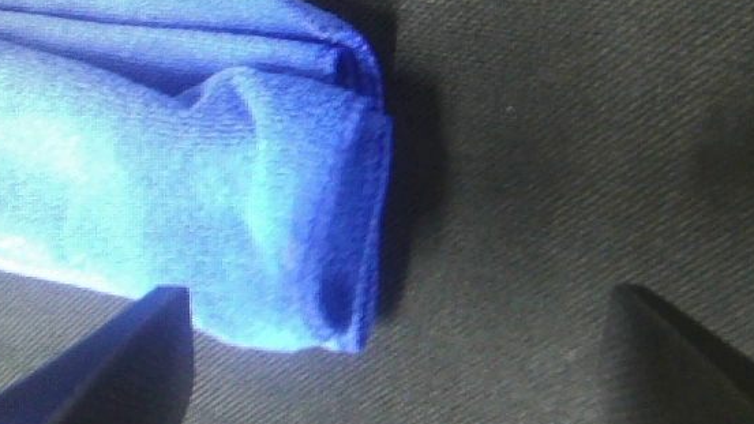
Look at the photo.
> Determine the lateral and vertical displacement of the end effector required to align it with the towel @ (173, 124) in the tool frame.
5.3 cm left, 2.0 cm up
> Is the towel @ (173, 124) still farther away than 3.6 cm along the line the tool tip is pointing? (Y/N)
Y
